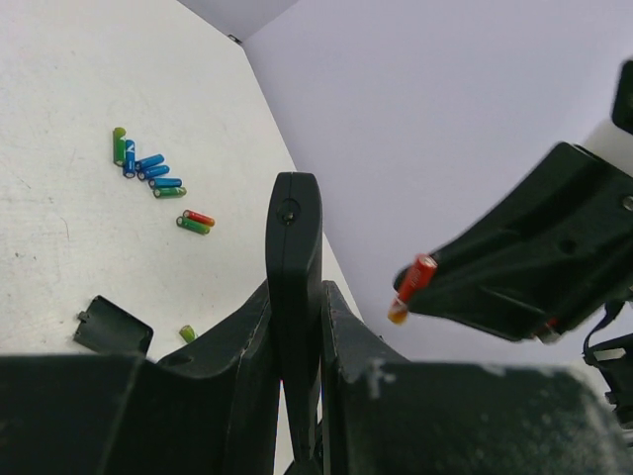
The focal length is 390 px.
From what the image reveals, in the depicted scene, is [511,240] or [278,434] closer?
[511,240]

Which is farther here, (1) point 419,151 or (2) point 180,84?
(1) point 419,151

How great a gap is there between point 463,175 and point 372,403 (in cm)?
78.3

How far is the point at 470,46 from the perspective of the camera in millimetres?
728

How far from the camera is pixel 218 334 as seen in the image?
0.295ft

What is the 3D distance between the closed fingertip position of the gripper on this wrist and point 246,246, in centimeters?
38.9

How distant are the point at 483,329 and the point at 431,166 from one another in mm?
601

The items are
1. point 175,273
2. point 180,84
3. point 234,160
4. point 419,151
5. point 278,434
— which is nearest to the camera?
point 175,273

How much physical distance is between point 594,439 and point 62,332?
31.2cm

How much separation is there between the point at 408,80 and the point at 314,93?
0.667 feet

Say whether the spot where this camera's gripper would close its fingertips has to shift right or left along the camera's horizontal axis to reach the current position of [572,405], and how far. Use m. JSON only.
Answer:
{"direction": "right", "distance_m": 0.026}

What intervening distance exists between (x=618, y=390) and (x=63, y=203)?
61.5cm

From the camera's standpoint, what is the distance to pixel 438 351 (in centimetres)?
79.5

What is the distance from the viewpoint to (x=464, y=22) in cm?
72.9

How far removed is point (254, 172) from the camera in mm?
649

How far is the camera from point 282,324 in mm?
98

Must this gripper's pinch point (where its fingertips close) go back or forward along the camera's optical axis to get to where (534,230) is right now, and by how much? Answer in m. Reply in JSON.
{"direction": "forward", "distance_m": 0.058}

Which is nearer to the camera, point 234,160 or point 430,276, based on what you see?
point 430,276

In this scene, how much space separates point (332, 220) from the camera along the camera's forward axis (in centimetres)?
84.8

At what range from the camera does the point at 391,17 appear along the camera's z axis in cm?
77.7

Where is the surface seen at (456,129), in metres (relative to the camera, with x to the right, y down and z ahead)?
(0.274, -0.217, 0.746)

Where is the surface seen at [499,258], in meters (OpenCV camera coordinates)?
(0.094, 0.009, 0.197)

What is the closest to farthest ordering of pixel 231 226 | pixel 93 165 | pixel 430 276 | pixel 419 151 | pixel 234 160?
pixel 430 276 < pixel 93 165 < pixel 231 226 < pixel 234 160 < pixel 419 151

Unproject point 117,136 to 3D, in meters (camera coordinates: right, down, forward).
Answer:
(-0.197, -0.106, 0.386)

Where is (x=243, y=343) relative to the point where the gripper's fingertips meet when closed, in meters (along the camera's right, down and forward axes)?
(-0.010, 0.005, -0.064)

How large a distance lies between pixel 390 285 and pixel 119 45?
24.41 inches

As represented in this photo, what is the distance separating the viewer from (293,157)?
872 millimetres
